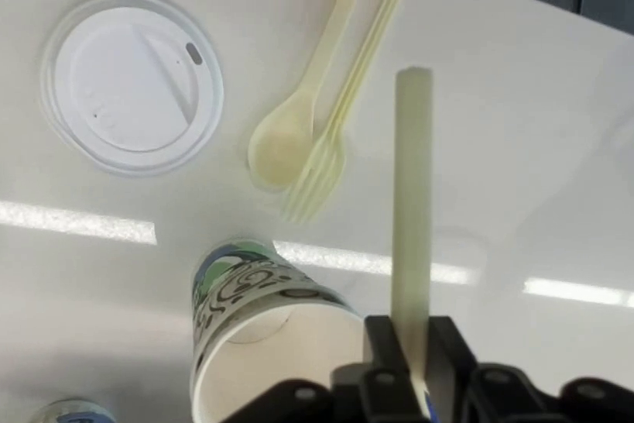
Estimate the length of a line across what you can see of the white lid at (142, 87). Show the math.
Actual span ~ 8.9 cm
Opposite edges: (43, 87), (223, 87)
Span in the image = 223 - 43 = 180 px
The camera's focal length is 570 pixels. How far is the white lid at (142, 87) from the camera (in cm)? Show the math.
Depth = focal length * actual span / span in the image = 570 * 8.9 / 180 = 28.2 cm
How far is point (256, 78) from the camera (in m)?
0.32
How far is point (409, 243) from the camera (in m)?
0.16
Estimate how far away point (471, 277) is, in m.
0.41
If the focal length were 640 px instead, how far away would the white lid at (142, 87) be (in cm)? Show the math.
Depth = focal length * actual span / span in the image = 640 * 8.9 / 180 = 31.6 cm
